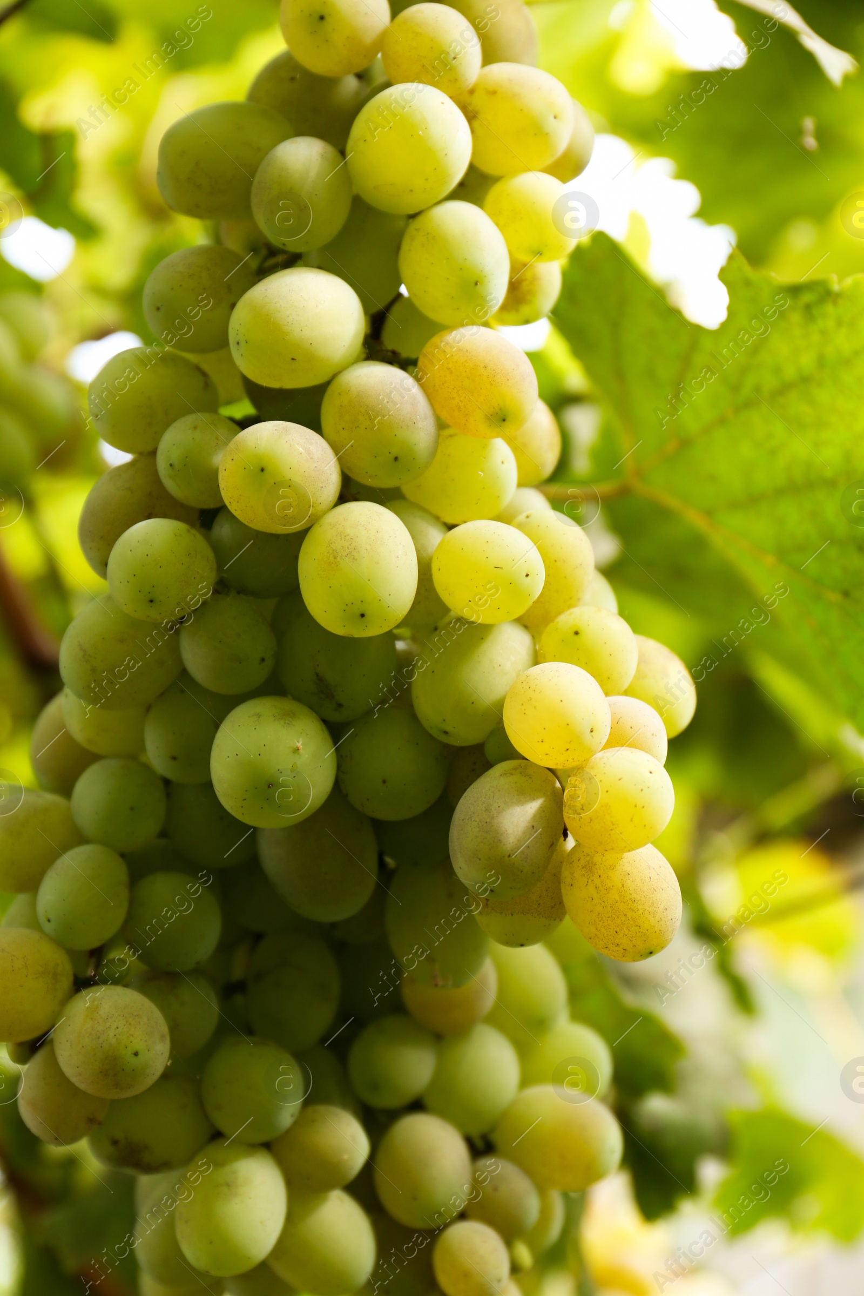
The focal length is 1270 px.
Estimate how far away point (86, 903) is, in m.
0.199
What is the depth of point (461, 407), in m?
0.198
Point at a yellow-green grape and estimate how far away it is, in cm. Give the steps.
Location: (507, 830)
Endpoints: (479, 897), (531, 763)
Apparent span = sqrt((531 - 479)^2 + (897 - 763)^2) = 144 px
Physical span: about 2.1 cm
Distance = focal length * physical span / apparent span = 1270 * 2.1 / 144 = 18.5 cm
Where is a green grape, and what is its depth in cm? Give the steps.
Location: (323, 861)
Endpoints: (287, 899), (364, 815)
Apparent span = sqrt((364 - 287)^2 + (899 - 815)^2) = 114 px
Physical span: about 1.8 cm
Distance = focal length * physical span / apparent span = 1270 * 1.8 / 114 = 20.1 cm
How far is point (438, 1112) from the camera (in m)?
0.224
